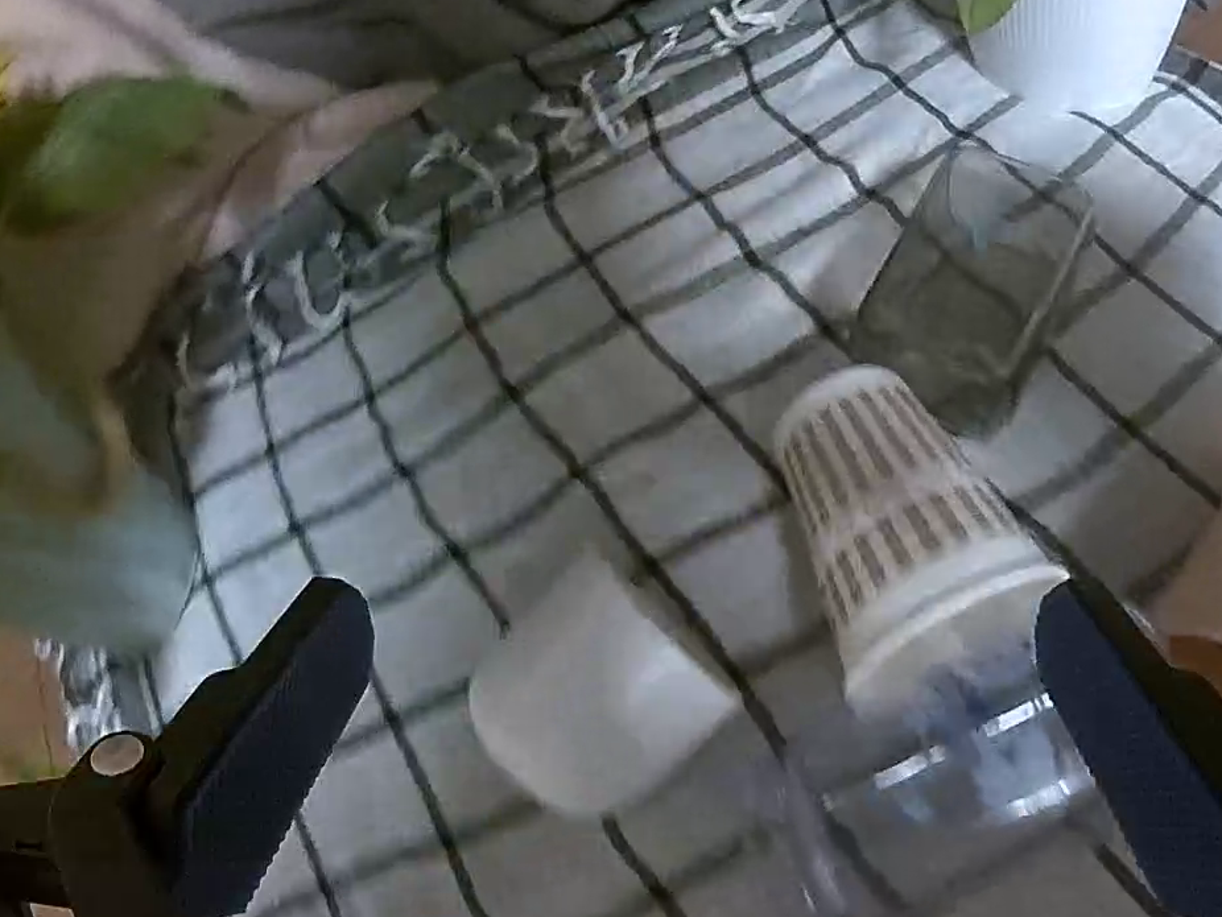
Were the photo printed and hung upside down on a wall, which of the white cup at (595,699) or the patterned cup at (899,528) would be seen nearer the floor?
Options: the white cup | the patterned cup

the patterned cup

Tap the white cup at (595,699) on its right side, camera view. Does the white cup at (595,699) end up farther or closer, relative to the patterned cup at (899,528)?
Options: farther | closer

farther

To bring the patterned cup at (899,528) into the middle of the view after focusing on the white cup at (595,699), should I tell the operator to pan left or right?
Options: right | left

right

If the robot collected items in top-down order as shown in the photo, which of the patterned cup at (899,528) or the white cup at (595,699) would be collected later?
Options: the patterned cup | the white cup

the white cup

